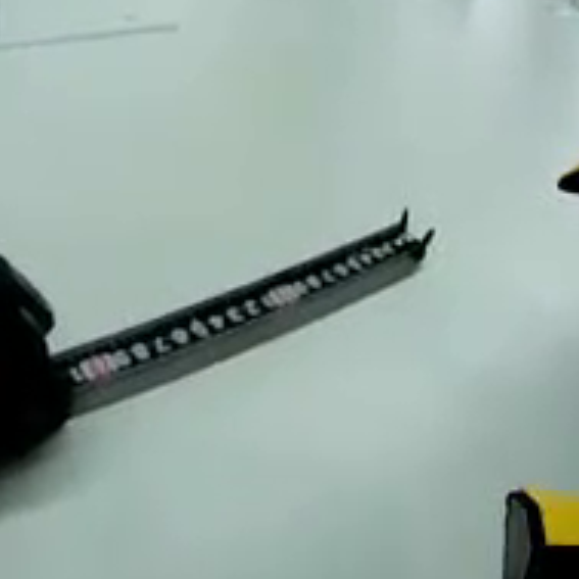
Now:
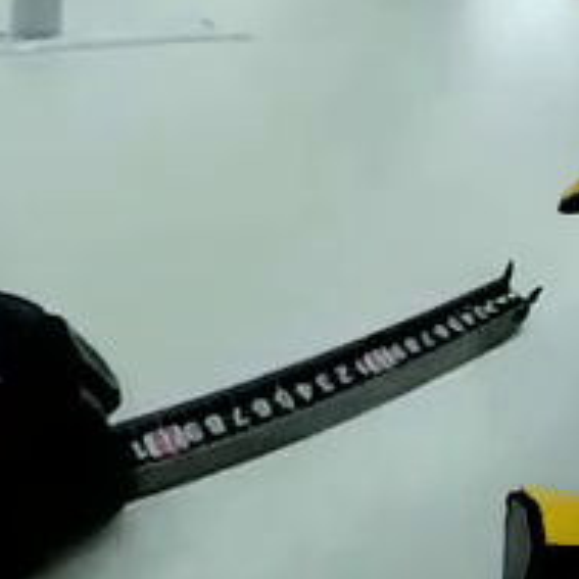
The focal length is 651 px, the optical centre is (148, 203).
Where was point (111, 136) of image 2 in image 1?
[45, 123]
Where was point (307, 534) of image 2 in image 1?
[226, 440]
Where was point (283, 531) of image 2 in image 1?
[204, 438]
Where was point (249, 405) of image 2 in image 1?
[169, 335]
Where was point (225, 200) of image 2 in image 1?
[147, 172]
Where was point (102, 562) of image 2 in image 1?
[50, 469]
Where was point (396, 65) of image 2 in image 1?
[312, 45]
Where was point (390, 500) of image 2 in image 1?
[299, 412]
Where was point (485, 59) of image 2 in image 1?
[400, 35]
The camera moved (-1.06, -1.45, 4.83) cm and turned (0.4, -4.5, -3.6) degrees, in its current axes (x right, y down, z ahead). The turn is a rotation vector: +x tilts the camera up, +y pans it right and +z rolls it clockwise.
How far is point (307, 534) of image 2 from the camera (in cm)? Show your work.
Same point in image 1: (226, 440)
Lens distortion: too large to triangulate
Depth ≈ 20.4 cm
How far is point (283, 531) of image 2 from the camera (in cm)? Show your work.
Same point in image 1: (204, 438)
Lens distortion: too large to triangulate
Depth ≈ 20.5 cm
